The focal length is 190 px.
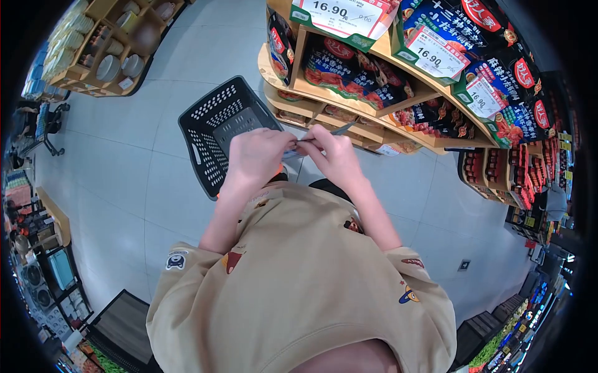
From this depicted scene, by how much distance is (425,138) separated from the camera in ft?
2.347

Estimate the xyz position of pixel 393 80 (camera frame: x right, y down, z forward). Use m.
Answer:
(0.285, -0.333, 0.434)

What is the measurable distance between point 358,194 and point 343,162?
0.230 feet

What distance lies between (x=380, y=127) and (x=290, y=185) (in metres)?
0.782

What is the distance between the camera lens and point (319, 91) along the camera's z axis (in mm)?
631

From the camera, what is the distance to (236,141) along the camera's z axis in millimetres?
239

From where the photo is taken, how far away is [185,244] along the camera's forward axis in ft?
0.973

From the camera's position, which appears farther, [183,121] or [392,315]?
[183,121]

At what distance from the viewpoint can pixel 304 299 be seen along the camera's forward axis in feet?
0.547

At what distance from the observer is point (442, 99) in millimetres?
416

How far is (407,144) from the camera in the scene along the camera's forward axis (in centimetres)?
95.3

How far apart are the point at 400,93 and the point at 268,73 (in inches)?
18.66

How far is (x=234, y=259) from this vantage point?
26.3cm

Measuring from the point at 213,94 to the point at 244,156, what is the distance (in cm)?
77.6

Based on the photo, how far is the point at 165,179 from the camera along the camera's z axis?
138.6 centimetres

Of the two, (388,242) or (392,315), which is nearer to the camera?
(392,315)

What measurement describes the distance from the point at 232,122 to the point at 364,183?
45.13 inches

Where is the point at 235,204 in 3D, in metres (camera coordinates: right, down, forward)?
(-0.087, 0.015, 0.264)

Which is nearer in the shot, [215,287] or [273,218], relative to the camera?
[215,287]

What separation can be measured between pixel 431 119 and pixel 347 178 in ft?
1.864

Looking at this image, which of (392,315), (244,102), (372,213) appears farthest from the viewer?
(244,102)

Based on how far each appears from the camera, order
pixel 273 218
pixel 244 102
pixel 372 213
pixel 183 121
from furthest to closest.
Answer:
pixel 244 102
pixel 183 121
pixel 273 218
pixel 372 213

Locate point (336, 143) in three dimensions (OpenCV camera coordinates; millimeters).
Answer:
(55, -67, 247)
